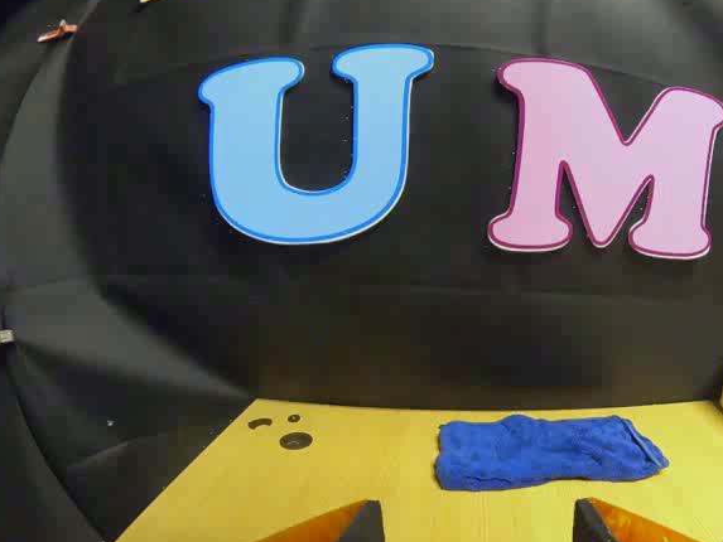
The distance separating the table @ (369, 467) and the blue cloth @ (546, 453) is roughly 26.2 centimeters.
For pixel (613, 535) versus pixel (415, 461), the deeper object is pixel (415, 461).
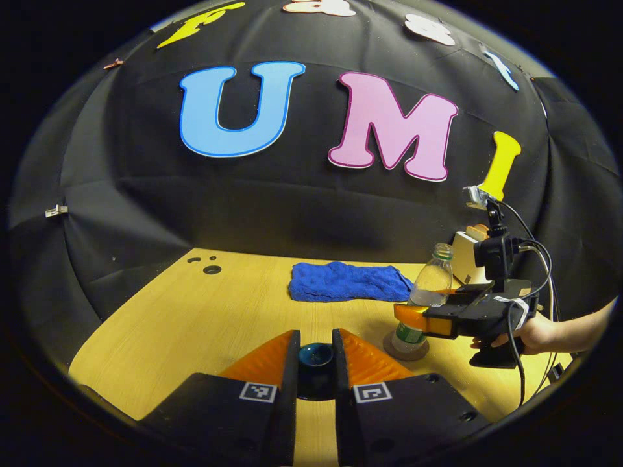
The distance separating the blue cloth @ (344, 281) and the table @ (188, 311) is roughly 39.5 centimeters.
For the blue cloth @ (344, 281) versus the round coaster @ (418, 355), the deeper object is the blue cloth.
